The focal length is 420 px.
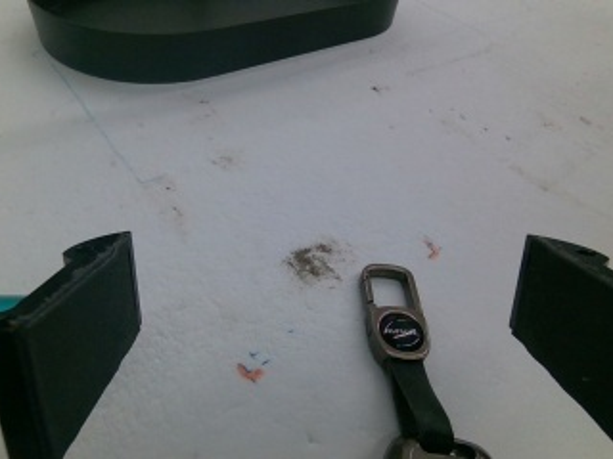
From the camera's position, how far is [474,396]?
147 mm

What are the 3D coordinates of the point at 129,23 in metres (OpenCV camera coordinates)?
(-0.129, -0.150, 0.293)

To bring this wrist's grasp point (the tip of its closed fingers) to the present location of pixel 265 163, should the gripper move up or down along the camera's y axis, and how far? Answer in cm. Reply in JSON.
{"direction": "up", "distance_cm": 4.1}

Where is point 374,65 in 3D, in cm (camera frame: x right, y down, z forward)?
(4.9, -11.9, 30.4)

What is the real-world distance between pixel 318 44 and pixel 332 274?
7.97 inches

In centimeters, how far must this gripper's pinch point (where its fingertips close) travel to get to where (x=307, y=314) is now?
5.1

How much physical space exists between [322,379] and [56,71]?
0.237 metres

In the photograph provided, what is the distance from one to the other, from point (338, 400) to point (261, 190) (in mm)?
103

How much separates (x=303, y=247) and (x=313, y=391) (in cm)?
6.2

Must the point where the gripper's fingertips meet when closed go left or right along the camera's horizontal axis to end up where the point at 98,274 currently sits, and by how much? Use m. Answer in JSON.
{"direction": "left", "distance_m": 0.040}

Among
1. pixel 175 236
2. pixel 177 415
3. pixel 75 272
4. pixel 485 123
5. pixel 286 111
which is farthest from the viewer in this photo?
pixel 485 123

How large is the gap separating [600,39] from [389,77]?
26.2 centimetres

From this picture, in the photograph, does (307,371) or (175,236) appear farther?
(175,236)

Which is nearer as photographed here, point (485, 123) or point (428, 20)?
point (485, 123)

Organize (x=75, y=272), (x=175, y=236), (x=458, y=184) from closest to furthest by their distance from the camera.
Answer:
(x=75, y=272) < (x=175, y=236) < (x=458, y=184)

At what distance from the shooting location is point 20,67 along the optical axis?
0.787 feet

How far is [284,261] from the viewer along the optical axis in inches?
6.83

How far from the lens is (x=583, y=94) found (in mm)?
322

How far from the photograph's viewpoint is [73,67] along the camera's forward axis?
0.806ft

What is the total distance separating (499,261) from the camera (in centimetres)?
19.2

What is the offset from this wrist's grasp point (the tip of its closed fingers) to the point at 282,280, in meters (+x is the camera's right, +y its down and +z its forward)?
(-0.013, 0.013, 0.053)

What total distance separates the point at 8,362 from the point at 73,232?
128mm

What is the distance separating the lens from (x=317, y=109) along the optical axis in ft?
0.834

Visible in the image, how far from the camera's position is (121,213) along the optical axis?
17.7 cm

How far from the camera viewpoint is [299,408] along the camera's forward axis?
0.134m

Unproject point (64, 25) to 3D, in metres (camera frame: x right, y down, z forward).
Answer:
(-0.136, -0.115, 0.225)

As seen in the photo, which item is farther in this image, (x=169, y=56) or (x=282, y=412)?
(x=169, y=56)
